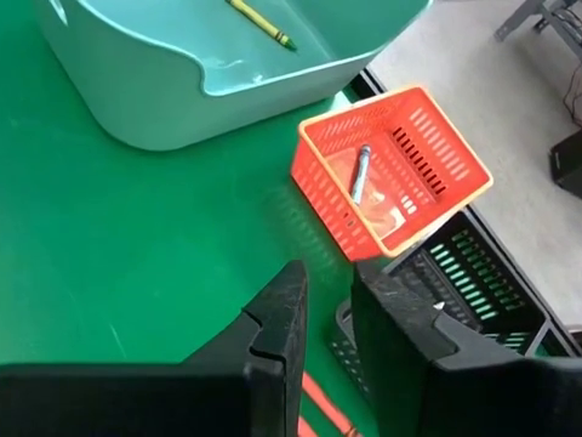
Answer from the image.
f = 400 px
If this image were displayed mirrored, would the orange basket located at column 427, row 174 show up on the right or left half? Left
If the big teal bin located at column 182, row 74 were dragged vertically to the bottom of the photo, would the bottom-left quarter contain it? Yes
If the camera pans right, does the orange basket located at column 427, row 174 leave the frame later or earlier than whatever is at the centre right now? Later
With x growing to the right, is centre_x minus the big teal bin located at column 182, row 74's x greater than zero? Yes
